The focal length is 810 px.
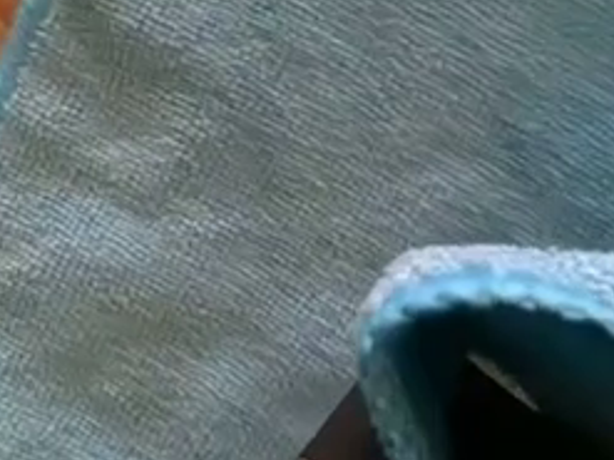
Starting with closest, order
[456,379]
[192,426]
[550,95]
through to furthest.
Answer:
[456,379], [550,95], [192,426]

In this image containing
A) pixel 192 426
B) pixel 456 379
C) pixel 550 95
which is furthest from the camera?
pixel 192 426

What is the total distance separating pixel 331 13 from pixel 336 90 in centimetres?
1.5

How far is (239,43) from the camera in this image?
0.164 meters

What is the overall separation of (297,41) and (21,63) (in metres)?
0.058

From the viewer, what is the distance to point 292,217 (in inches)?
6.59

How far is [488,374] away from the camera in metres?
0.089

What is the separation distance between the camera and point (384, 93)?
0.161 m

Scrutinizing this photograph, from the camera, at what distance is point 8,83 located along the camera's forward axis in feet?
0.565

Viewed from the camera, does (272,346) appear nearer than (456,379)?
No

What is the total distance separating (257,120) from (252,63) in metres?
0.011

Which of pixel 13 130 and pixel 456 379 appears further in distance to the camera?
pixel 13 130

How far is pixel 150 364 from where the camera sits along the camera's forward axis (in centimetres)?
17.6

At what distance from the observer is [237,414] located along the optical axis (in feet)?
0.575

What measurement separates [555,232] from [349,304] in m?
0.044

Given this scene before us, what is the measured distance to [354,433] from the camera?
7.9 centimetres

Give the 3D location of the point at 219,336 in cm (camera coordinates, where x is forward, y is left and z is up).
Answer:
(17.3, 1.8, -2.3)

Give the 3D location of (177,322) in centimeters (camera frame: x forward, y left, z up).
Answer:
(17.3, 2.7, -2.0)

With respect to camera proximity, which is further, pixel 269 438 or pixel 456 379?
pixel 269 438

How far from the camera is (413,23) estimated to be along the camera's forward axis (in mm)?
158

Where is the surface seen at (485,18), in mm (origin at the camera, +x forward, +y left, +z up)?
(156, -35, 41)

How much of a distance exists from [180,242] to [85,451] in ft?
0.174

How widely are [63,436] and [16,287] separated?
35 mm
